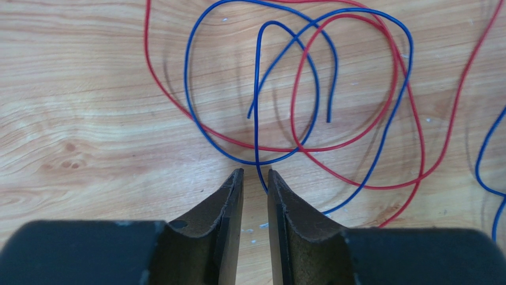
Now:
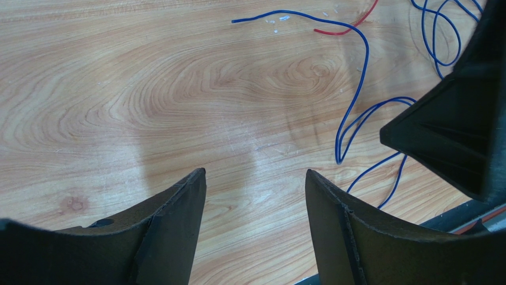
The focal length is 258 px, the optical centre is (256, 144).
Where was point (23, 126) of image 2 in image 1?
out of view
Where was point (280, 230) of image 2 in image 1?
out of view
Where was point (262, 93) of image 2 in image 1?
out of view
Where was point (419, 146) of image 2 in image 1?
moved
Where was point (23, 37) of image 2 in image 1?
out of view
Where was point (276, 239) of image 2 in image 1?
out of view
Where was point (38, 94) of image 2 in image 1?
out of view
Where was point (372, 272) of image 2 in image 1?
on the gripper
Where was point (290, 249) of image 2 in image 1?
out of view
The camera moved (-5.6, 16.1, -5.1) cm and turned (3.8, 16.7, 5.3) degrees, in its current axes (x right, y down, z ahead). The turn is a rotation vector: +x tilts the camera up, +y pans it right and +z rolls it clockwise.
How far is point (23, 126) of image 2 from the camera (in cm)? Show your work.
Match in image 1: out of view, so can't triangulate
Depth ≈ 15.2 cm
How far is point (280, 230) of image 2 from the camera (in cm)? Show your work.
Match in image 1: out of view, so can't triangulate
Depth ≈ 20.6 cm
